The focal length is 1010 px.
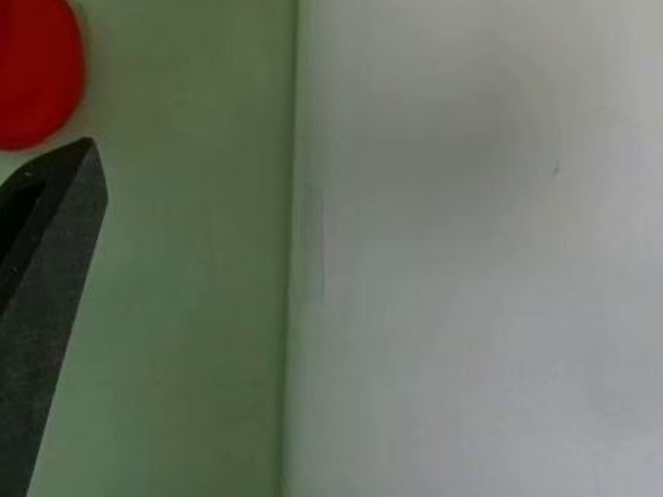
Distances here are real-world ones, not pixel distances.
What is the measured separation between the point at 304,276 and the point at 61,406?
77 mm

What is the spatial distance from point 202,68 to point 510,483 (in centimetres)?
14.1

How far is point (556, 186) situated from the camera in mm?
268

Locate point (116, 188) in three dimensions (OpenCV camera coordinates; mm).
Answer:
(-59, -17, 285)

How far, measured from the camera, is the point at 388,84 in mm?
276

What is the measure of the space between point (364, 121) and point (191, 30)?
0.182ft

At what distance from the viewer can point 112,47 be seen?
11.30 inches

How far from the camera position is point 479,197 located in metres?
0.271

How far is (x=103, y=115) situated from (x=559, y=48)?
5.06 inches

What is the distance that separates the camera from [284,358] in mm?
275

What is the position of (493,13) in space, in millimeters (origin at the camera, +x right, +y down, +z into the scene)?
(45, -65, 273)

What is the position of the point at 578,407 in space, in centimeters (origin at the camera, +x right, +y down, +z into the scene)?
(6.6, 4.2, 26.4)

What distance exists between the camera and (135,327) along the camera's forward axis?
282mm

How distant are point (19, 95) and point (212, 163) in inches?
2.09

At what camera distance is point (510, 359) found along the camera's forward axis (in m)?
0.267

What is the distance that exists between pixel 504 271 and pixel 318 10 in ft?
0.293

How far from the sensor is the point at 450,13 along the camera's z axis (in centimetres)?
27.5

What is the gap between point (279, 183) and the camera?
0.278 m
